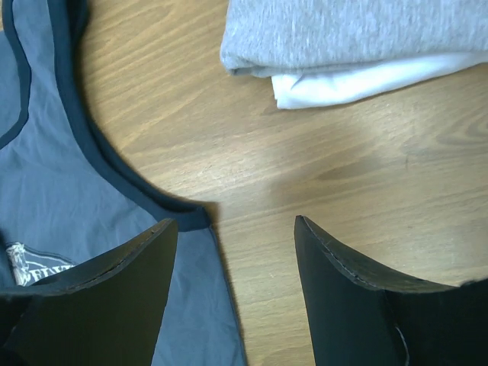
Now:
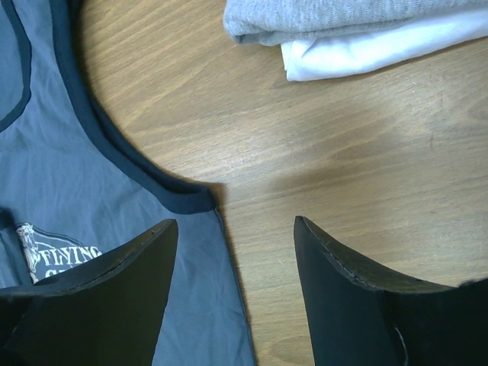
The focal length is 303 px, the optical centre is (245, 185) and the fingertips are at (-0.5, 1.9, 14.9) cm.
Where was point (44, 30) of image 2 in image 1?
[46, 57]
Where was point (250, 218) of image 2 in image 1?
[243, 235]
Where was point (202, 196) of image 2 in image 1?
[197, 214]
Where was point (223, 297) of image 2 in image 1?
[216, 312]
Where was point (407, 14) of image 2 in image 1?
[381, 57]
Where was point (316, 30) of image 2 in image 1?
[304, 67]
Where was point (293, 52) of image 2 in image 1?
[283, 84]
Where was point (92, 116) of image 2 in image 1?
[90, 138]
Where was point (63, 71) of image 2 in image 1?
[63, 95]
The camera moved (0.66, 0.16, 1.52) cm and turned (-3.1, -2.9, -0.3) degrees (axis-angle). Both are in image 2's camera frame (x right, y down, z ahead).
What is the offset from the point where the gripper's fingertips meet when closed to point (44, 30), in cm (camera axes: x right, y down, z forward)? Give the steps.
Match in image 1: (46, 57)
Lens distortion: small
Without the rotation = (46, 57) rotated by (3.1, 2.9, 0.3) degrees = (63, 41)
Parallax in x = 63 − 44 = 19 px
Pixels from centre = 63 − 245 = -182 px
Depth = (focal length × move right − pixels from centre × move ahead) / parallax = (303 × 0.66 − (-182) × 1.52) / 19 = (199.98 − (-276.64)) / 19 = 476.62 / 19 = 25.1 cm
Right of the camera ≈ -16.9 cm
Down from the camera ≈ -13.1 cm
Offset = (right, down, depth) − fingertips = (-16.9, -13.1, 25.1) − (-0.5, 1.9, 14.9) = (-16.4, -15.0, 10.2) cm
Between the fingers? no
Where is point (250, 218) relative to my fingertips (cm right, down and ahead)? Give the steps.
Match in image 1: (243, 235)
Lens distortion: small
Without the rotation = (243, 235) rotated by (3.1, 2.9, 0.3) degrees = (258, 218)
Parallax in x = 258 − 250 = 8 px, too small to triangulate
Estimated depth ≈ 23.2 cm
Right of the camera = (x − centre x) × depth / focal length = (250 − 245) × 23.2 / 303 = 0.4 cm
Down from the camera = (y − centre y) × depth / focal length = (218 − 185) × 23.2 / 303 = 2.5 cm
Offset = (right, down, depth) − fingertips = (0.4, 2.5, 23.2) − (-0.5, 1.9, 14.9) = (0.9, 0.6, 8.3) cm
Between the fingers? no
